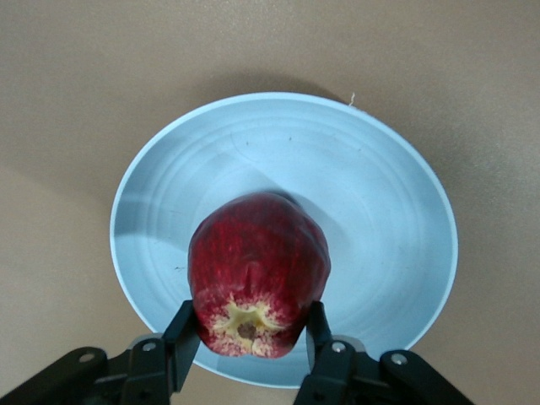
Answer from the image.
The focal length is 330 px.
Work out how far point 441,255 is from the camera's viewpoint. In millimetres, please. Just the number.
183
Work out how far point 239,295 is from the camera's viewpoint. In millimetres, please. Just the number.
125
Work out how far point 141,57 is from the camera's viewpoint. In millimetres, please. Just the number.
172
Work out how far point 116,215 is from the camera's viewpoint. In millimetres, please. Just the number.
183
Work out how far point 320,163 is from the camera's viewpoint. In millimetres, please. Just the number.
182
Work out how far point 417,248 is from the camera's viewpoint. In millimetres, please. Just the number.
191
